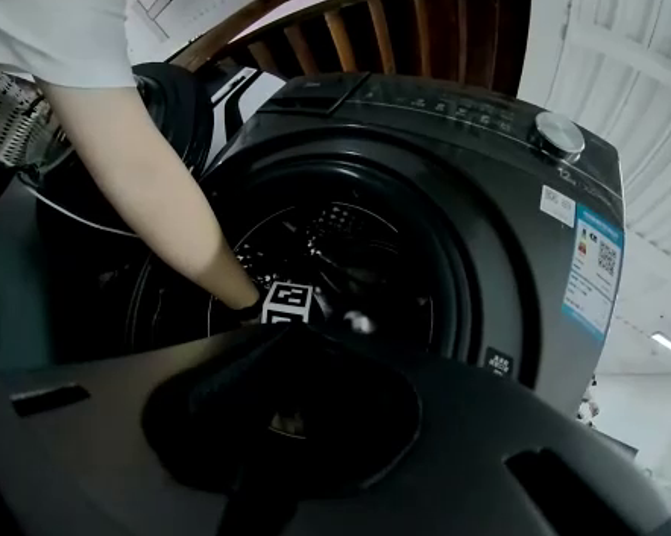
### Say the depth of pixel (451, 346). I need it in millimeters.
about 182mm

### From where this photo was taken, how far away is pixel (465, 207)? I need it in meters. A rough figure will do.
about 0.20m

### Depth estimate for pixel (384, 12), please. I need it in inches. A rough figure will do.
about 35in

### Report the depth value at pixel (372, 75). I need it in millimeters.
about 293mm

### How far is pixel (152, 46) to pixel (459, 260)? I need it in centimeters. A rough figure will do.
about 603cm

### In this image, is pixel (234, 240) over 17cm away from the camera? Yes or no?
yes

